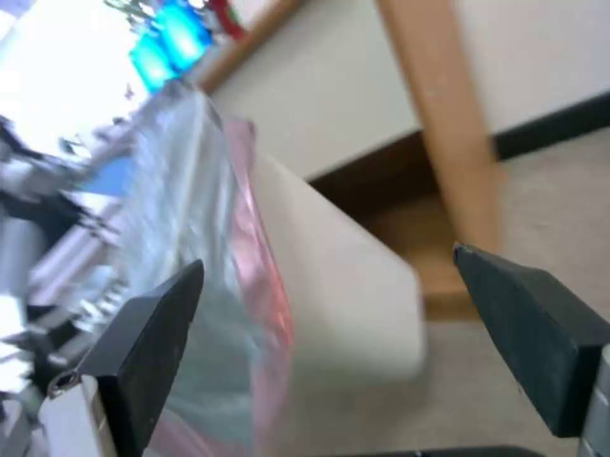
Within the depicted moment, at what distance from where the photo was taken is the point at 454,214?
0.411 meters

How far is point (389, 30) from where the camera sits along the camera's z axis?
31.8cm

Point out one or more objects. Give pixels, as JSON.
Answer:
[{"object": "cream trash can wall", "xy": [356, 299]}]

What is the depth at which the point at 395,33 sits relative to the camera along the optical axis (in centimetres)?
32.0

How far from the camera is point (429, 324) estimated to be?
553mm
